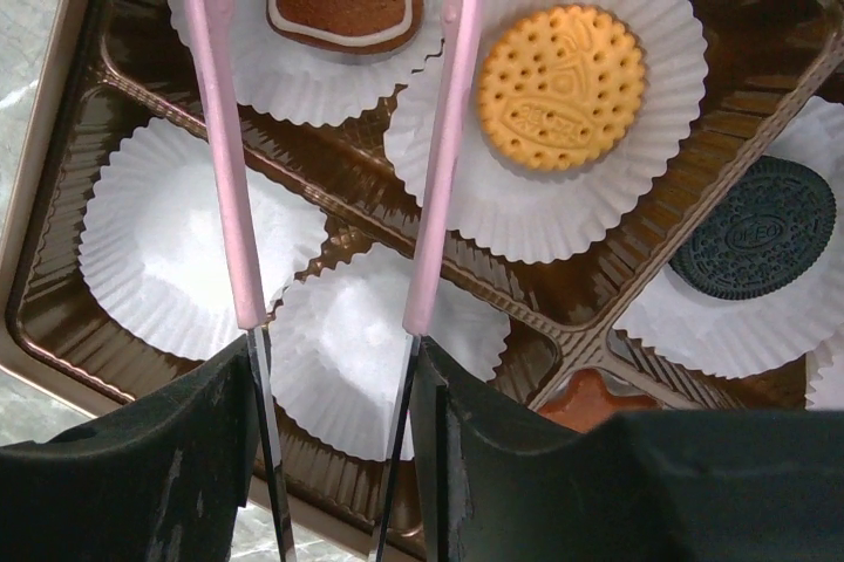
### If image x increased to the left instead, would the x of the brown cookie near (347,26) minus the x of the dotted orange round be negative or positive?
positive

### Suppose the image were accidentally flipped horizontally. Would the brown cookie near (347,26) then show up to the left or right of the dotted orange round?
right

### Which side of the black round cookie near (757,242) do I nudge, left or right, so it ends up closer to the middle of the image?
right

